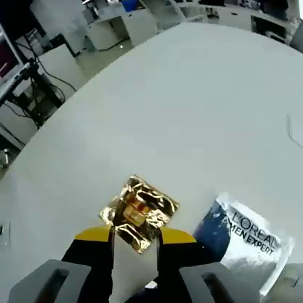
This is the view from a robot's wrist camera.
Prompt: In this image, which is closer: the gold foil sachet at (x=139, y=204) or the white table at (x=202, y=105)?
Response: gold foil sachet

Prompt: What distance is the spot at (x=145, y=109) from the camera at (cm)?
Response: 23.9

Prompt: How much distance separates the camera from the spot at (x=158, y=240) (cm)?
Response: 9.1

